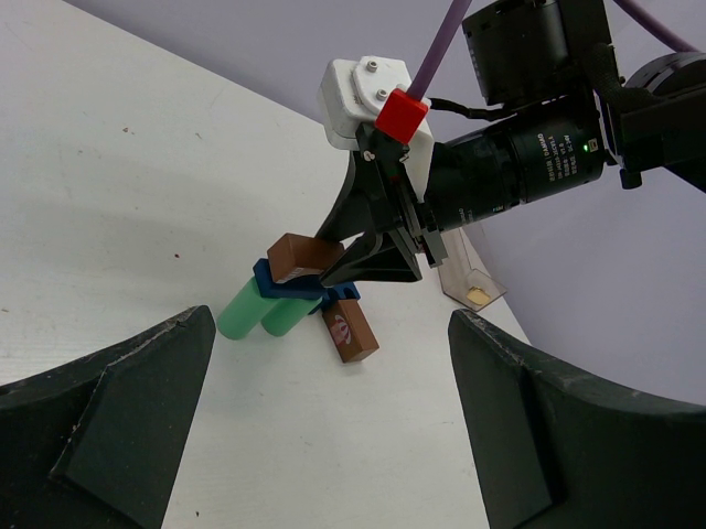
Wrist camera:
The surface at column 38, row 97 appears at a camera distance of 39.9 cm.
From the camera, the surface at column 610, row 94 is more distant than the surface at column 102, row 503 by 14.7 cm.
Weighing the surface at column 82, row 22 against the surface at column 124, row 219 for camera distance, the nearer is the surface at column 124, row 219.
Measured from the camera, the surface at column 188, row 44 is 60.3 cm away.
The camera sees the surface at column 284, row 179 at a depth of 58.3 cm.
